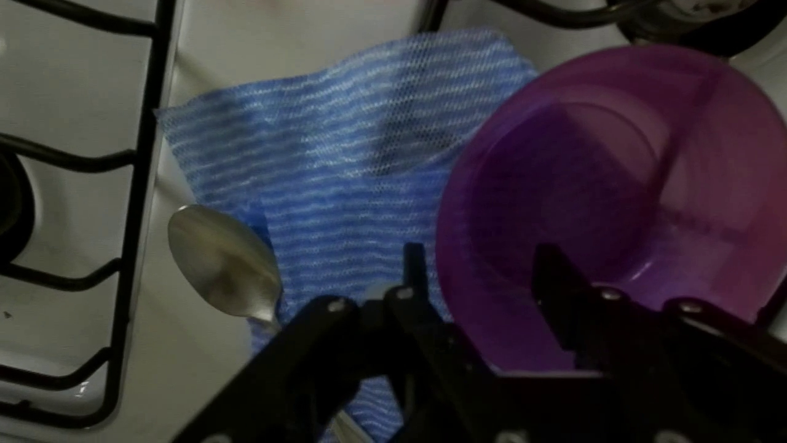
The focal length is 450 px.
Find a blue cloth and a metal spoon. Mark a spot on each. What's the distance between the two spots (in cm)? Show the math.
Blue cloth: at (345, 141), depth ~ 19.7 cm
Metal spoon: at (224, 261), depth ~ 21.2 cm
Gap in the image plane ~ 7.9 cm
Depth gap = 21.2 - 19.7 = 1.5 cm
Distance = sqrt(gap in the image plane**2 + depth gap**2) = sqrt(7.9**2 + 1.5**2) = 8.0 cm
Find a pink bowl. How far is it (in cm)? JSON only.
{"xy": [615, 154], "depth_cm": 17.0}
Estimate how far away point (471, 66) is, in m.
0.18
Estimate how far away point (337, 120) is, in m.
0.20
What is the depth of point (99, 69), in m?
0.22
